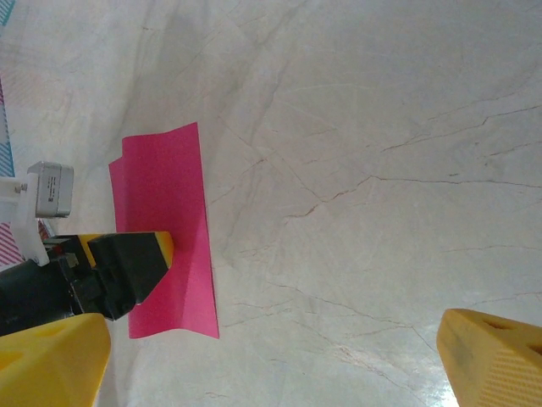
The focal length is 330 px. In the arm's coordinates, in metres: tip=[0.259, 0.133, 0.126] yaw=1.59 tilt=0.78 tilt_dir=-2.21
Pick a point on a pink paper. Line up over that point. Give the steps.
Pink paper: pixel (157, 177)
Where the gripper would land: (401, 263)
Gap right in the image ≈ -0.237 m
Gap up in the image ≈ 0.060 m
Image right, in the arm's axes = (cos(yaw), sin(yaw)) = (cos(1.59), sin(1.59)) = (-0.019, 1.000)
Image up, in the arm's axes = (-sin(yaw), cos(yaw)) = (-1.000, -0.019)
Move = gap right × image right + gap up × image up = -0.237 × (-0.019, 1.000) + 0.060 × (-1.000, -0.019) = (-0.055, -0.238) m
New position = tip + move = (0.259, 0.133) + (-0.055, -0.238) = (0.204, -0.105) m
Distance to move = √((-0.055)² + (-0.238)²) = 0.244 m
Lined up before the move (within 0.02 m)? 0.244 ≥ 0.02, so no
